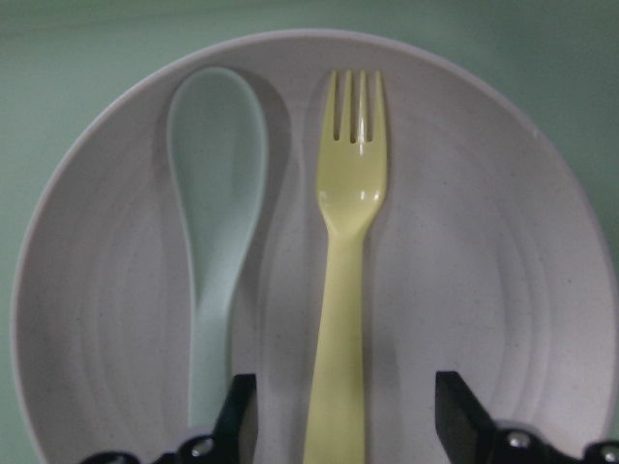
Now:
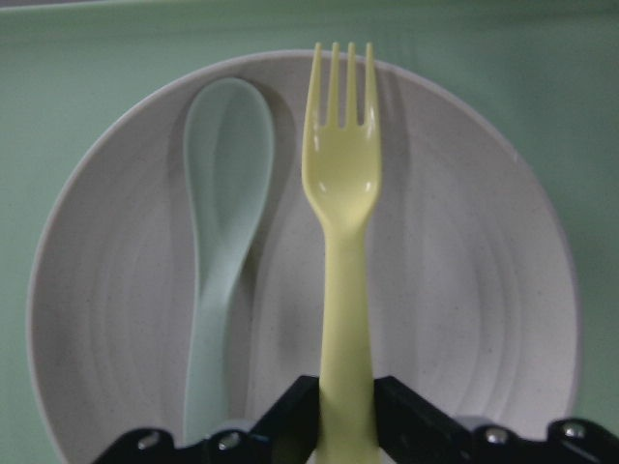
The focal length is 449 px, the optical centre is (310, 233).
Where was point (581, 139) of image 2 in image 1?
[603, 109]
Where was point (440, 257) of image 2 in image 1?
[456, 248]
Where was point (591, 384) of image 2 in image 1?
out of view
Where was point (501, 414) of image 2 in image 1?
[534, 413]
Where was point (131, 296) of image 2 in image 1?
[124, 311]
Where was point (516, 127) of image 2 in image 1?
[531, 99]
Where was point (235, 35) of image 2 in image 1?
[217, 20]
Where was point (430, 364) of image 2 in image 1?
[453, 365]
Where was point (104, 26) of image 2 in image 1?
[75, 21]
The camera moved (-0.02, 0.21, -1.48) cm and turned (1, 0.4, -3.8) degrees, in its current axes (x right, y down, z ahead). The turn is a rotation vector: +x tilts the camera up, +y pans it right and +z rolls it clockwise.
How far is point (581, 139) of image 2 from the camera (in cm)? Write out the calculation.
In image 1: (603, 109)
Lens distortion: small
With the camera's turn undone = (603, 109) rotated by (-1, -0.4, 3.8) degrees = (605, 137)
Disparity in x = 605 - 581 = 24 px
Pixels from centre = 605 - 310 = 295 px
Depth = (focal length * move right - pixels from centre * move ahead) / disparity = (449 * (-0.02) - 295 * (-1.48)) / 24 = (-8.98 - (-436.6)) / 24 = 427.62 / 24 = 17.8 cm
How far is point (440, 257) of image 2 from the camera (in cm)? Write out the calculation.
In image 1: (456, 248)
Lens distortion: small
With the camera's turn undone = (456, 248) rotated by (-1, -0.4, 3.8) degrees = (451, 265)
Disparity in x = 451 - 440 = 11 px
Pixels from centre = 451 - 310 = 141 px
Depth = (focal length * move right - pixels from centre * move ahead) / disparity = (449 * (-0.02) - 141 * (-1.48)) / 11 = (-8.98 - (-208.68)) / 11 = 199.7 / 11 = 18.2 cm
